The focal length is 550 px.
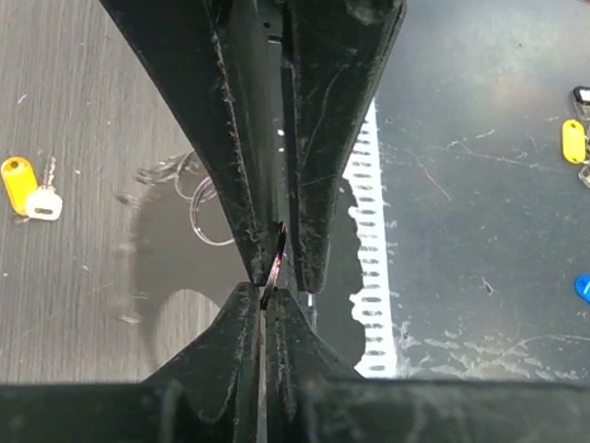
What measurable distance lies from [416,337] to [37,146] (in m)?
0.34

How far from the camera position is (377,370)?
44.2 cm

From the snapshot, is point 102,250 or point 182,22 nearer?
point 182,22

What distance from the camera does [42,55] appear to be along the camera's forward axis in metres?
0.45

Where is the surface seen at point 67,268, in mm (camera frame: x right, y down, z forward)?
(-171, 35, 404)

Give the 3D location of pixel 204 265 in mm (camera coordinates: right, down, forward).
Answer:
(-72, 35, 432)

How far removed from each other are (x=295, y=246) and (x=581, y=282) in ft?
1.56

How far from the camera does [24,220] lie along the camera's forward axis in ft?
1.33

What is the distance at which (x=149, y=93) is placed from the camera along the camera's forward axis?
463mm

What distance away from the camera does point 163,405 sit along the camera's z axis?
3.8 centimetres

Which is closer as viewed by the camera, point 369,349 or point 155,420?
point 155,420

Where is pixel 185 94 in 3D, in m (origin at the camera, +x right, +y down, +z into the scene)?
(-0.019, -0.022, 0.097)

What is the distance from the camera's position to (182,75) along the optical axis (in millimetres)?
93

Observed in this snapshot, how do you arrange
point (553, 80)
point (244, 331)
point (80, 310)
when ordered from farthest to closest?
point (553, 80)
point (80, 310)
point (244, 331)

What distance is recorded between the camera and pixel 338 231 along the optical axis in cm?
46.8

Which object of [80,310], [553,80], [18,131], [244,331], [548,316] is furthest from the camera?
[553,80]

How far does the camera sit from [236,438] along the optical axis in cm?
6.6

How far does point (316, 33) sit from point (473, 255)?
442mm

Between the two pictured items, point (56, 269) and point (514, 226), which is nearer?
point (56, 269)

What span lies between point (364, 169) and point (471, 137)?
12.0 centimetres

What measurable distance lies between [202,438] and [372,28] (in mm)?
66

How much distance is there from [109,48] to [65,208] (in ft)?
0.49

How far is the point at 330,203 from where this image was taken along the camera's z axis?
11.6cm
